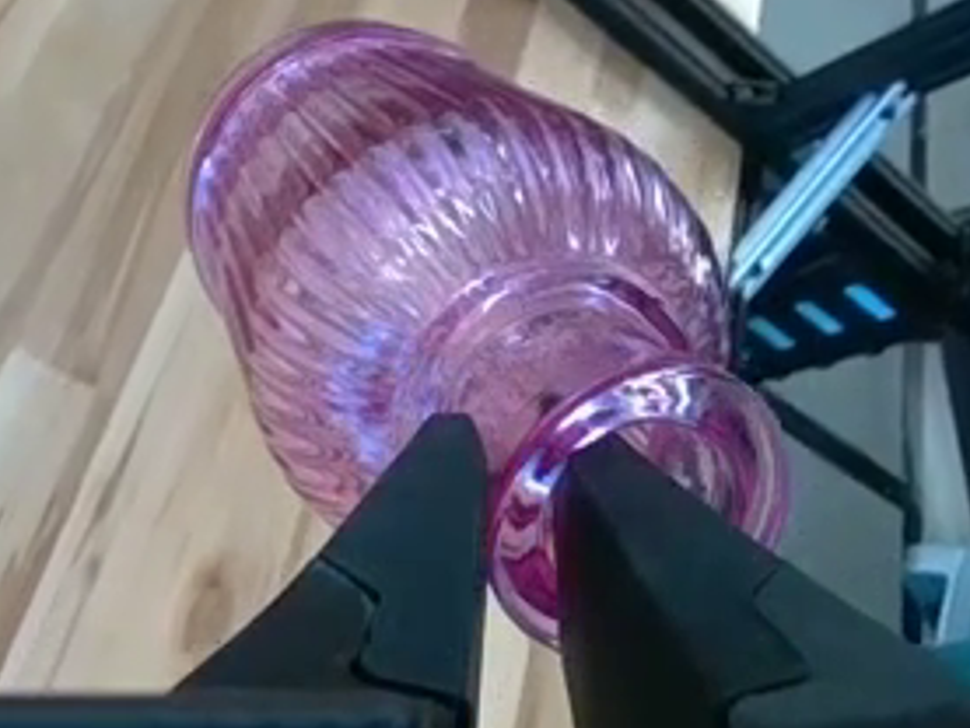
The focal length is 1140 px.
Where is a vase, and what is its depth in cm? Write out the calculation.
Location: (453, 250)
Opposite edges: (257, 411), (695, 217)
Size in pixels = √((695 - 257)² + (411 - 217)²) = 479 px
Physical size ≈ 5.6 cm
Depth = focal length × physical size / size in pixels = 1140 × 5.6 / 479 = 13.3 cm
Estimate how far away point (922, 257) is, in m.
0.815
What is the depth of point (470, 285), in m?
0.120
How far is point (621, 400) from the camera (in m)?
0.102
